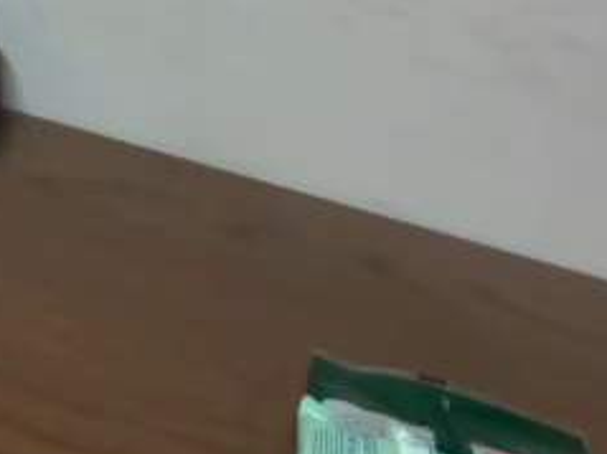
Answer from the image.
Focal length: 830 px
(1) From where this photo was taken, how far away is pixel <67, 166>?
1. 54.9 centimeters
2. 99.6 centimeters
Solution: 1.
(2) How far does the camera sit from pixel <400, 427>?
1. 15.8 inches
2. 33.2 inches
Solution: 1.
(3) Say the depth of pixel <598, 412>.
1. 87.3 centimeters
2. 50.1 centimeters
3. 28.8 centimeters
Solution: 2.
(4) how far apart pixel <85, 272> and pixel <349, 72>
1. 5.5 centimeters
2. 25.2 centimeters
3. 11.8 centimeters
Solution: 2.
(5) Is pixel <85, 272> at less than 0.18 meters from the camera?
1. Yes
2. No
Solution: 2.
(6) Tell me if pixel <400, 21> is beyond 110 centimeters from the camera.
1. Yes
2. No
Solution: 2.
